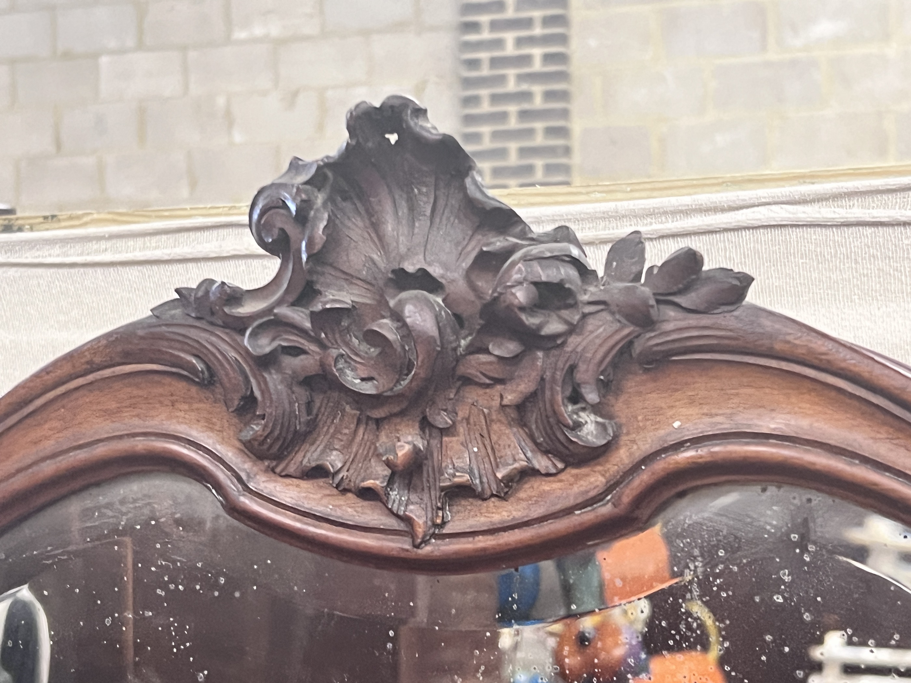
Planning a pinch grasp: is the carved wooden crest narrower than the 6 in finger gap? Answer: no
Camera-to-carved wooden crest range? Answer: 31.8 in
